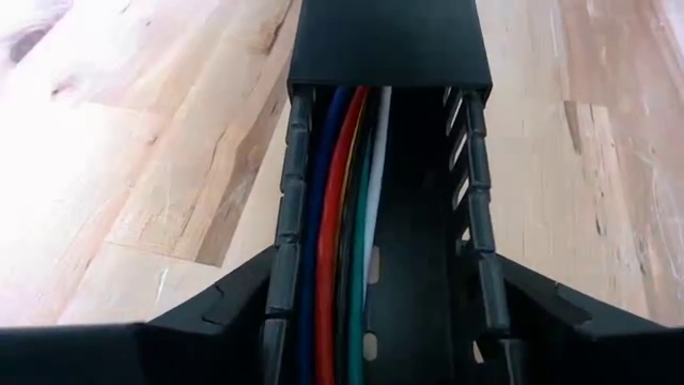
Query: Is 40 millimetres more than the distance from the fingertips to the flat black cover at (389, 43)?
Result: no
